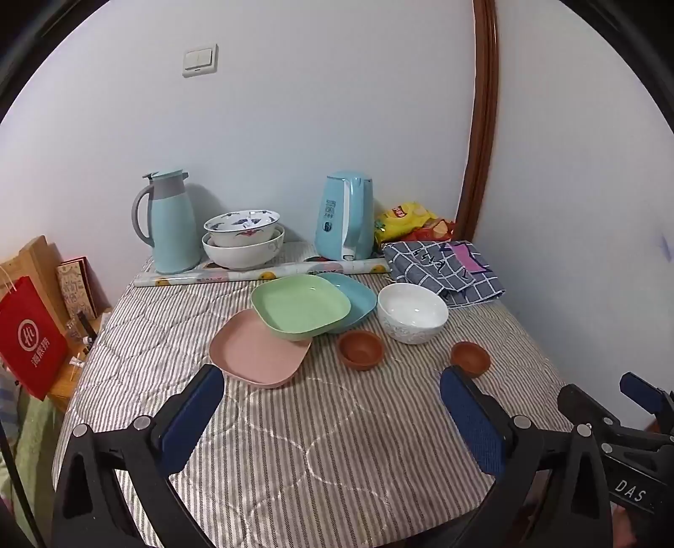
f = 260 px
[INFO] greater camera distance (the green square plate at pixel (301, 306), the kettle at pixel (348, 215)): The kettle.
[INFO] Distance (the spot at pixel (504, 398), the green square plate at pixel (301, 306)): 36.7 cm.
[INFO] more remote of the pink plate at pixel (258, 350) and the thermos jug at pixel (169, 221): The thermos jug.
[INFO] depth to the white bowl at pixel (412, 313): 44.4 cm.
[INFO] depth at the folded checked cloth at pixel (442, 270): 54.6 cm.
[INFO] the blue plate at pixel (358, 297) distance from lens: 48.5 cm.
